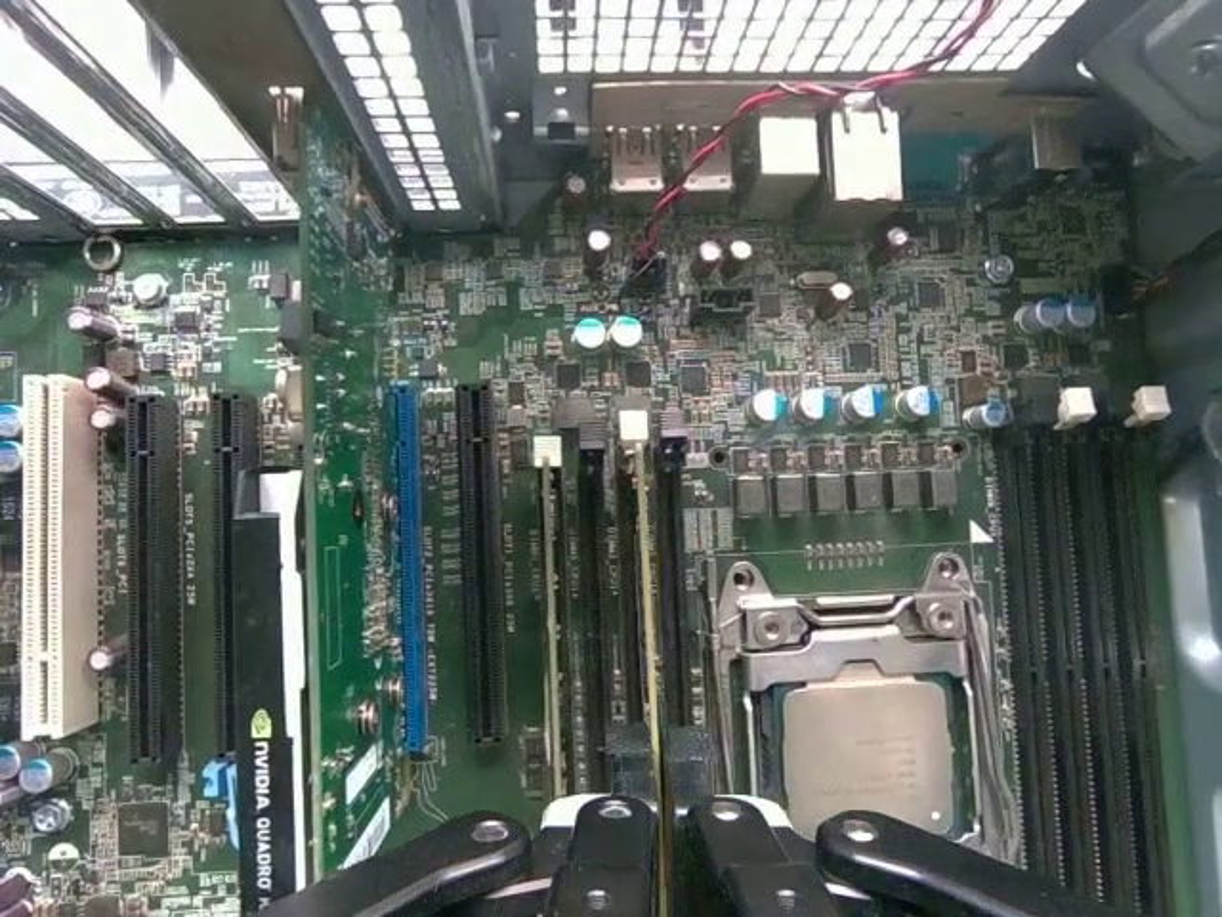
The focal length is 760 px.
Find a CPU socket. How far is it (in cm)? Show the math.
Pixel: (858, 738)
Edges: (721, 713), (1000, 702)
Apparent size = √((1000 - 721)² + (713 - 702)²) = 279 px
Physical size ≈ 7.6 cm
Distance from the camera = focal length · physical size / apparent size = 760 · 7.6 / 279 = 20.7 cm
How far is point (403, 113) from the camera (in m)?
0.144
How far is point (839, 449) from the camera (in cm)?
20.3
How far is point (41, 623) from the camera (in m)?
0.175
